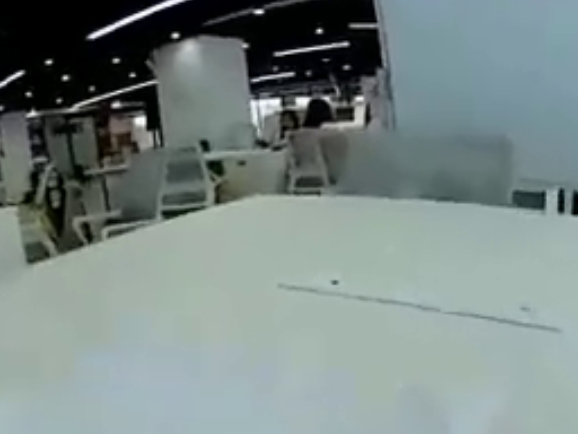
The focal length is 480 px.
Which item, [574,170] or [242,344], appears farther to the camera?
[574,170]

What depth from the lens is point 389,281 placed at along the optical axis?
1.631 ft

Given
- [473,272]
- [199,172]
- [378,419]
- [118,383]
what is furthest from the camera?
[199,172]

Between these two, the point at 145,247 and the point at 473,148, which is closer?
the point at 145,247

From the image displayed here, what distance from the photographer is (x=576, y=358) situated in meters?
0.305

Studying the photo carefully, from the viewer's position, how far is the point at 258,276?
548mm

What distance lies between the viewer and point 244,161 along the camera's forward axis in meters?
3.974

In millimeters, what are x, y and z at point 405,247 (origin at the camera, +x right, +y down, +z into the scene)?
(157, 37, 631)

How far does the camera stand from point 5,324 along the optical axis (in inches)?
17.92

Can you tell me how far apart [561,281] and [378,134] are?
0.788 metres

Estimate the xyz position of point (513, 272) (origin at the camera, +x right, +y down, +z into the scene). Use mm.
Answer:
(264, 52, 511)

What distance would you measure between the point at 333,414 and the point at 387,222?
56.5 cm

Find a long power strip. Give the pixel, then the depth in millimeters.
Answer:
[409, 304], 432 millimeters

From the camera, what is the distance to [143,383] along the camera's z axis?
0.311 m

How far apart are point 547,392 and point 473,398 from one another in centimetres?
5.6

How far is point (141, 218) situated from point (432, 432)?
2.307m

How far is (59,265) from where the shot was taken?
71.3 centimetres

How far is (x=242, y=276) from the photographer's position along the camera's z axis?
1.814 ft
